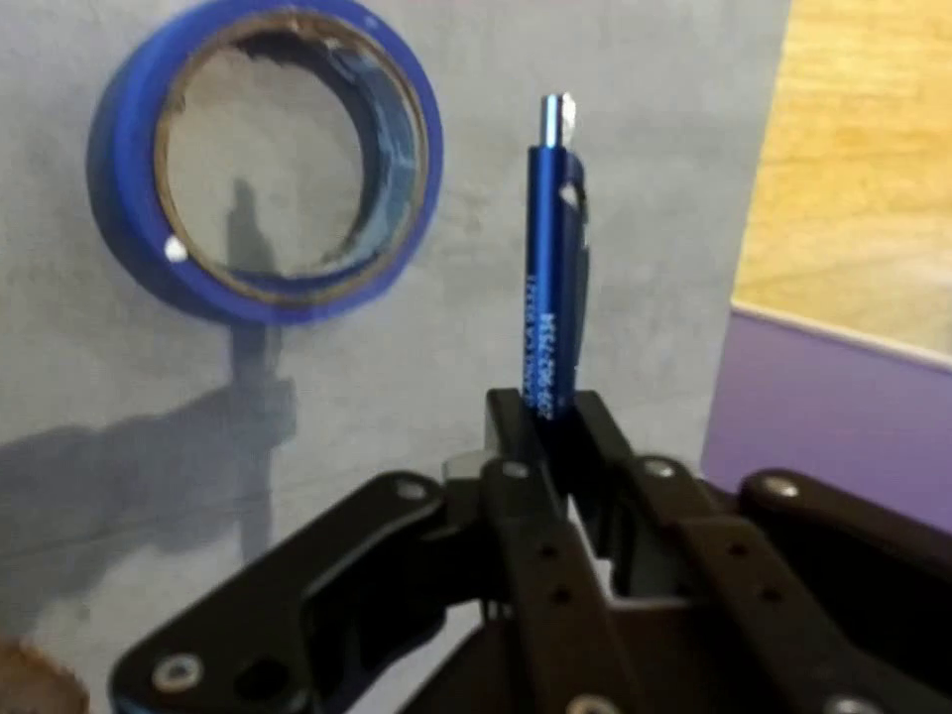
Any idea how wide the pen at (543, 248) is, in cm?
I'd put it at 1.3 centimetres.

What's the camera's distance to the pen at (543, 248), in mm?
Roughly 147 millimetres from the viewpoint.

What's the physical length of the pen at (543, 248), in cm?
Somewhere around 6.6 centimetres.

